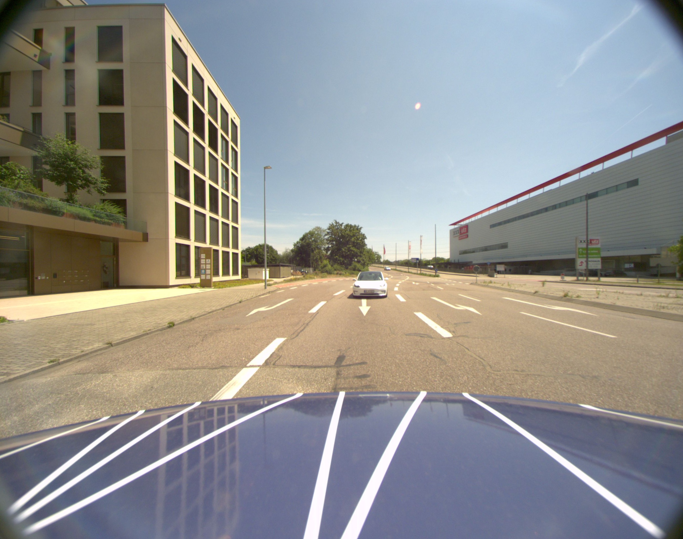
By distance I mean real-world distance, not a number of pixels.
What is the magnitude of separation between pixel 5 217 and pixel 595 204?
99514 mm

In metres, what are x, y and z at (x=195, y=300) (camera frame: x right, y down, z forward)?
(-8.39, 1.76, 13.79)

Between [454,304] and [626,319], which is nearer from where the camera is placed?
[626,319]

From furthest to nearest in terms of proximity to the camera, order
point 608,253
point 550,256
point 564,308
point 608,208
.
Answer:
point 550,256
point 608,208
point 608,253
point 564,308

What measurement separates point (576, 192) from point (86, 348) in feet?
328

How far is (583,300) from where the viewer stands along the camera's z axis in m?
10.2

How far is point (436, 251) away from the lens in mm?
52225

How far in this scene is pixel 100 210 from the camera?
57.3 ft

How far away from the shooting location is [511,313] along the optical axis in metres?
8.46

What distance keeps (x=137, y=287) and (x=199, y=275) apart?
15.8 ft

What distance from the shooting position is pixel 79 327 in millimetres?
7442

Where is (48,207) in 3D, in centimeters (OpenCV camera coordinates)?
(-1678, -356, 1385)

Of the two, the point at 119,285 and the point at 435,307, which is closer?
the point at 435,307

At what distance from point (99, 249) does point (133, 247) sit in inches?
78.1

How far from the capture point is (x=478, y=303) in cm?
1090

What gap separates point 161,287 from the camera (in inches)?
781

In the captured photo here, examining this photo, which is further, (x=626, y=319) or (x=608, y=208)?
(x=608, y=208)

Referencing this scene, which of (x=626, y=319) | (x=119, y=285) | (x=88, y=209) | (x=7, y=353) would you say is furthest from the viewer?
(x=119, y=285)

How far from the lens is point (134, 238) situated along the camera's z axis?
60.8 ft

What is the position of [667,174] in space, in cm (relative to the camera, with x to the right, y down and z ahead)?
(6692, -1949, 4926)

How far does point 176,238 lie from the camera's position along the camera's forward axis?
67.5 ft

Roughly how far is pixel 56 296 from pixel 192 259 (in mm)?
9071

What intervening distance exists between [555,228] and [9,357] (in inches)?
4106
